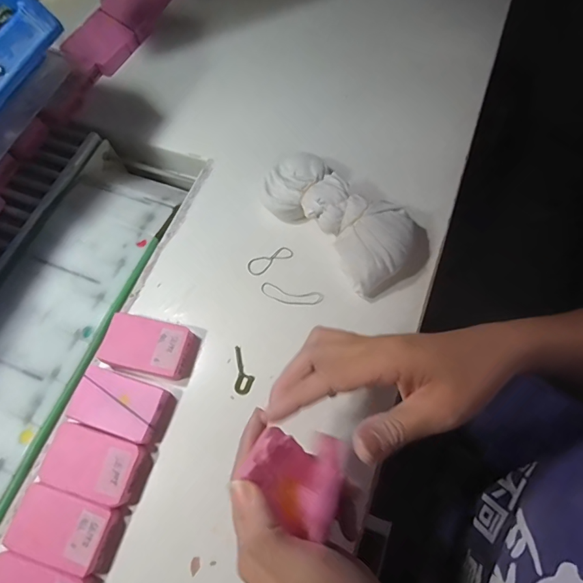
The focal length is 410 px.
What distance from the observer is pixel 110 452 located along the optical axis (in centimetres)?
31.8

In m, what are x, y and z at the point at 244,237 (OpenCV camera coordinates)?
(-0.047, -0.053, 0.403)

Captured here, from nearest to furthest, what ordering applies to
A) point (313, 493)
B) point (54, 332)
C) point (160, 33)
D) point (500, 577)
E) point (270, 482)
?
1. point (313, 493)
2. point (270, 482)
3. point (500, 577)
4. point (54, 332)
5. point (160, 33)

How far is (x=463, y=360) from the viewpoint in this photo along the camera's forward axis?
244 mm

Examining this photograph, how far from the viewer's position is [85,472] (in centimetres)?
31.3

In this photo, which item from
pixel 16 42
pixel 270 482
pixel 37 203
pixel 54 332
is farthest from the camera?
pixel 37 203

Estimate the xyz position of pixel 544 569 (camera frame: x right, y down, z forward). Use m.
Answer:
(0.148, 0.163, 0.240)

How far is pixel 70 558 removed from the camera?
29.2 cm

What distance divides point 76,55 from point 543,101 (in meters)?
1.085

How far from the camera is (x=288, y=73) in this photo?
53.6 cm

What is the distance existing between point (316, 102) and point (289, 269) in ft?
0.947

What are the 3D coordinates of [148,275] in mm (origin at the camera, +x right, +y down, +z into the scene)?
(-138, -16, 396)

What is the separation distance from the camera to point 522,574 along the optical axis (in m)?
0.251

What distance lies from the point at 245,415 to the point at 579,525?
23.3 cm

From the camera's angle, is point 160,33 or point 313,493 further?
point 160,33

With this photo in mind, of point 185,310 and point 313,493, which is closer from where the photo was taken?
point 313,493

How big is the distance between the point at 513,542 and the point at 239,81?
1.804 feet

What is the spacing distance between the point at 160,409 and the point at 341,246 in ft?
0.674

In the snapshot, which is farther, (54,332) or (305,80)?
(305,80)

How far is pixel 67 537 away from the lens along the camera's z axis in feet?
0.975

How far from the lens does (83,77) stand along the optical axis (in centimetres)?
47.8

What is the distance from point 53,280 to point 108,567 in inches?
9.73

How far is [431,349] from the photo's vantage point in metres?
0.245
